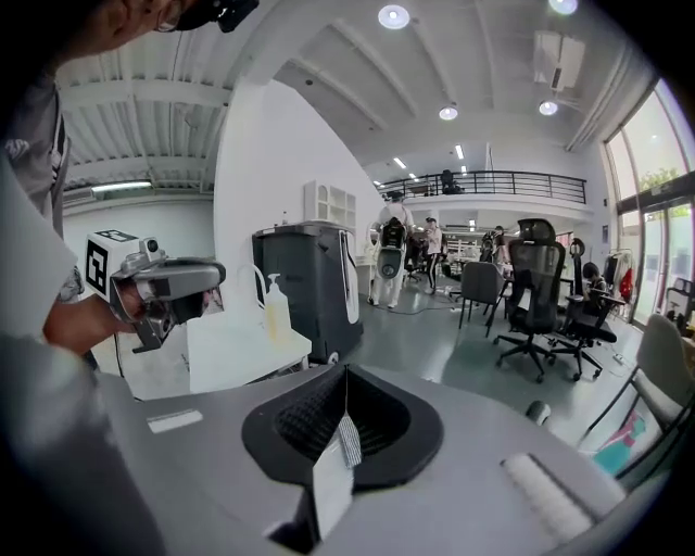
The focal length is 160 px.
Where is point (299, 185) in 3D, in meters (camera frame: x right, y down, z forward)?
(-0.726, -1.494, 2.195)

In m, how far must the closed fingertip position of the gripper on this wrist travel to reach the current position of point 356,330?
1.435

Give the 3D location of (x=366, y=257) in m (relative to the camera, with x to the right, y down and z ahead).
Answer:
(0.333, -0.471, 2.867)

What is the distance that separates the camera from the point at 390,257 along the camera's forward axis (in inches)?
89.91

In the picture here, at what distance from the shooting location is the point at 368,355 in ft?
4.527

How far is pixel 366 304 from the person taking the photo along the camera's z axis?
267.9cm

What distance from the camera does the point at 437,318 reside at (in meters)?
2.054

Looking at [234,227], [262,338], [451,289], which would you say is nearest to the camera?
[262,338]

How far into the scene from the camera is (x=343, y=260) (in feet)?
4.003

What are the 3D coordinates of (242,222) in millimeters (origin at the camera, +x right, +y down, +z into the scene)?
(-746, -446, 1014)

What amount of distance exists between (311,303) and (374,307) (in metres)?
1.639

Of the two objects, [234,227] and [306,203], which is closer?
[234,227]

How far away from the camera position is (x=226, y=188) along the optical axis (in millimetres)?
867

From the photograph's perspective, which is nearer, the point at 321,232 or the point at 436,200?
the point at 321,232

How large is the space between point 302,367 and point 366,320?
56.89 inches

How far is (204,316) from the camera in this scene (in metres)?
0.877

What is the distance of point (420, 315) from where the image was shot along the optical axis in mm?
2200

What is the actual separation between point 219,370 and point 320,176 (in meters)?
2.960

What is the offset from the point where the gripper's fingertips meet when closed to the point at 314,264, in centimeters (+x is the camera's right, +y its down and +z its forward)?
(-19.9, -17.8, 89.6)

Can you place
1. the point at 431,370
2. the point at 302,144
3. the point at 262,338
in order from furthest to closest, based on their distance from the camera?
1. the point at 302,144
2. the point at 431,370
3. the point at 262,338

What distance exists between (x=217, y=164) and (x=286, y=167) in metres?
1.395

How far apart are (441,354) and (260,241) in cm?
182.3

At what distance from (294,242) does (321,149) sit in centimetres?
258.2

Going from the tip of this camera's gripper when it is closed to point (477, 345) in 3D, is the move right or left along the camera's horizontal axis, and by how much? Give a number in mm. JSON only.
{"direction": "right", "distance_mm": 1333}

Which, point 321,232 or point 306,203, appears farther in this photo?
point 306,203

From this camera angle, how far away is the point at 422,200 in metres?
4.990

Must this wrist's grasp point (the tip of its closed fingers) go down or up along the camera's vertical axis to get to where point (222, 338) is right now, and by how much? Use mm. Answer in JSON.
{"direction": "down", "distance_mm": 213}
